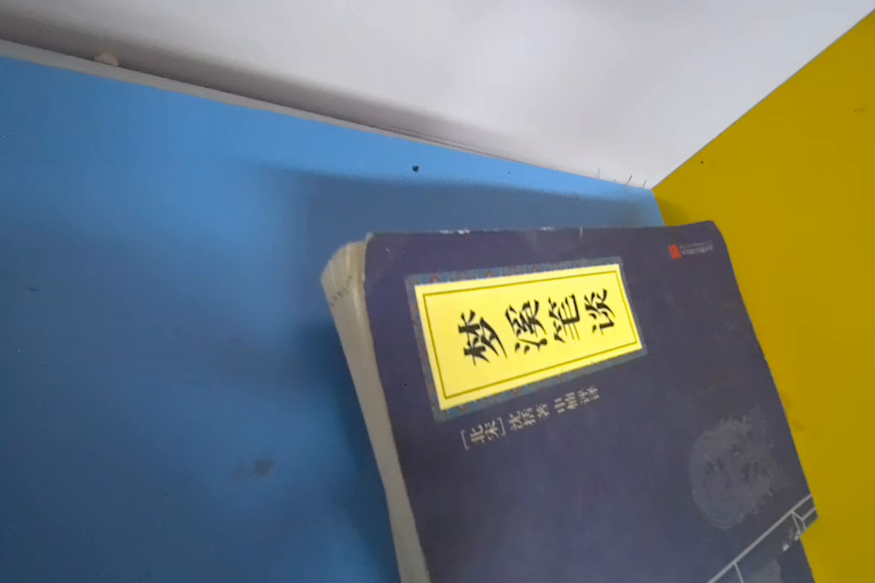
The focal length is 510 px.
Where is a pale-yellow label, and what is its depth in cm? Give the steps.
Position in the image: (512, 332)
Opposite edges: (513, 274), (541, 380)
Size in the image = √((541 - 513)² + (380 - 274)²) = 110 px
Physical size ≈ 3.0 cm
Distance = focal length × physical size / size in the image = 510 × 3.0 / 110 = 13.9 cm
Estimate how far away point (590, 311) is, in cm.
16.5
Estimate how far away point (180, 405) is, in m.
0.12
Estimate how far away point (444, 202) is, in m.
0.19
